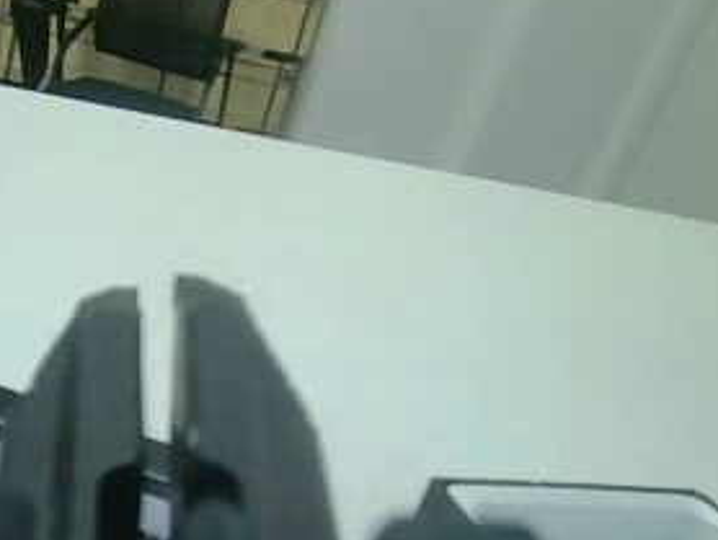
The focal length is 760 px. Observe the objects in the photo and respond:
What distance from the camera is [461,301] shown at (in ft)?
1.529

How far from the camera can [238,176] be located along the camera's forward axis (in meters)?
0.568

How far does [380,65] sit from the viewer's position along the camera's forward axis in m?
2.794

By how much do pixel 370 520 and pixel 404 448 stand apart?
0.168 ft

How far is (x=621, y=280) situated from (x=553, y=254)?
0.048 meters

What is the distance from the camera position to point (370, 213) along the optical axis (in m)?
0.578

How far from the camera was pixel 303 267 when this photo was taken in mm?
438

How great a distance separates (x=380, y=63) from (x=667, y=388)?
247.0 cm

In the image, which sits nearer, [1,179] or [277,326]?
[277,326]

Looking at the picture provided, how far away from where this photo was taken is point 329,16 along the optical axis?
2.734m

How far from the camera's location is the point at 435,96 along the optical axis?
2878 millimetres

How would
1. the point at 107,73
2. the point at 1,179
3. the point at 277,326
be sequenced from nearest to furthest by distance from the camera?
the point at 277,326, the point at 1,179, the point at 107,73

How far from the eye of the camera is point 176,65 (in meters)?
2.495

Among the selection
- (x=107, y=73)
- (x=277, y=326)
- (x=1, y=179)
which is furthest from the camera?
(x=107, y=73)

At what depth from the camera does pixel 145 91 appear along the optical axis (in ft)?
8.296

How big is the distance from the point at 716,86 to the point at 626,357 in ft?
8.780

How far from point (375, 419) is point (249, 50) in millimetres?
2693

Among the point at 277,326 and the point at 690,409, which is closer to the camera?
the point at 277,326

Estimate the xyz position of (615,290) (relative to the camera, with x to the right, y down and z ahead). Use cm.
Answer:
(16.9, 1.7, 58.2)

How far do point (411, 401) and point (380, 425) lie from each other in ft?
0.098

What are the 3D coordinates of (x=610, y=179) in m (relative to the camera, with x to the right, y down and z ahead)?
(0.879, -0.312, 3.149)

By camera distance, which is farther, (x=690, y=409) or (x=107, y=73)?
(x=107, y=73)

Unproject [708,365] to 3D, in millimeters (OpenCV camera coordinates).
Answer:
(195, 57, 496)
